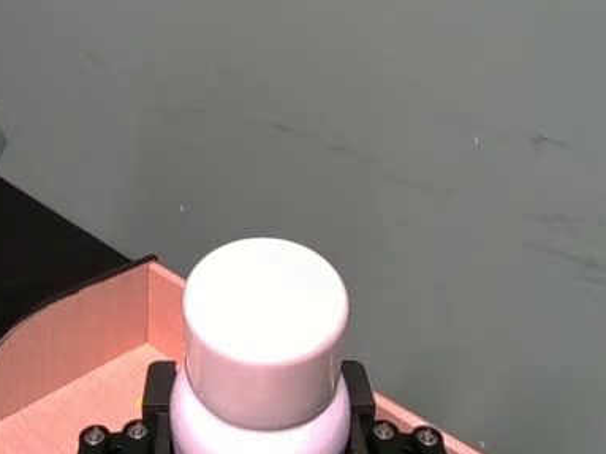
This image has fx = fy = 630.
depth to pixel 434,185	0.39 meters
pixel 515,45 or pixel 405,389 in front	Pixel 515,45
proximity winner pixel 73,298 vs pixel 477,326	Pixel 73,298
